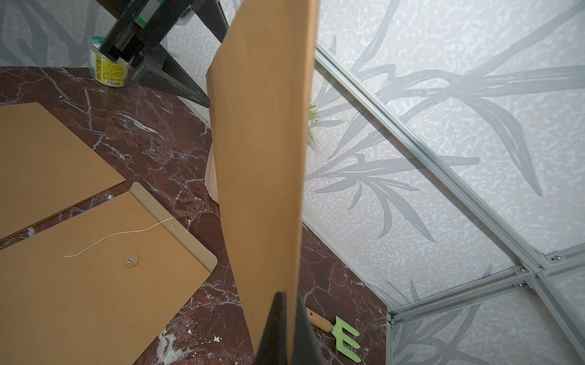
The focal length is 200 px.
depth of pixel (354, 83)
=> That's 0.490 m.
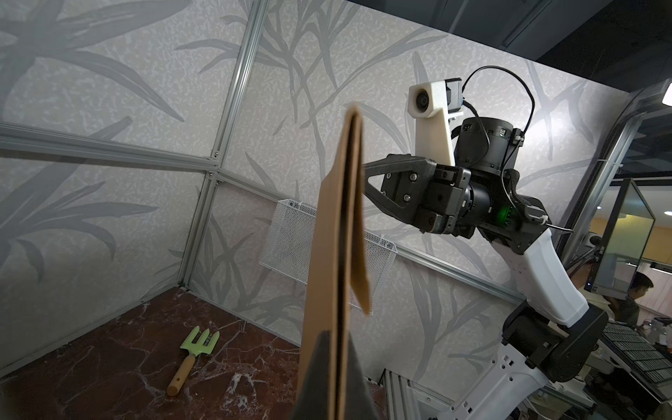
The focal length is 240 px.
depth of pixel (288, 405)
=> That's 0.531 m.
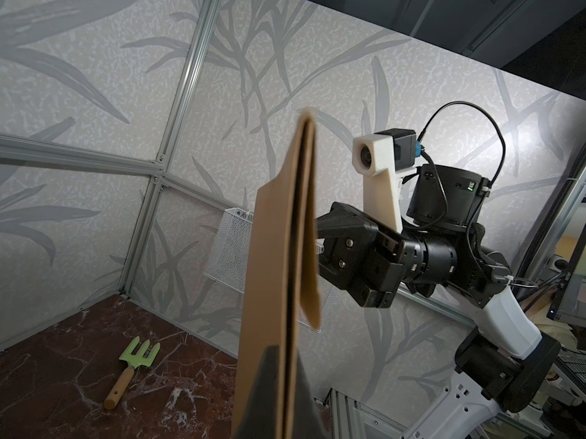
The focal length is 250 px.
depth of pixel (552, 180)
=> That's 0.660 m.
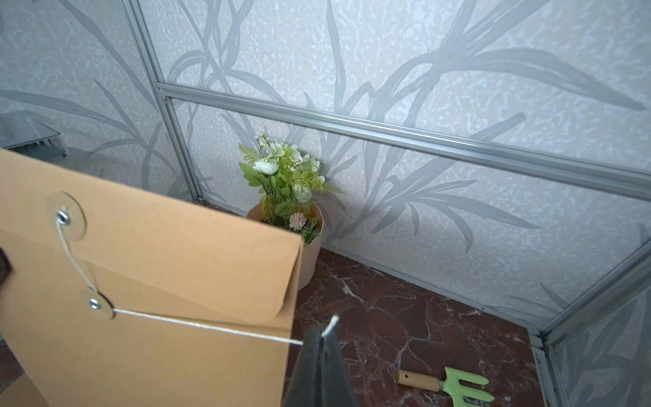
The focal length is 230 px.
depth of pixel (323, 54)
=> That's 0.487 m.
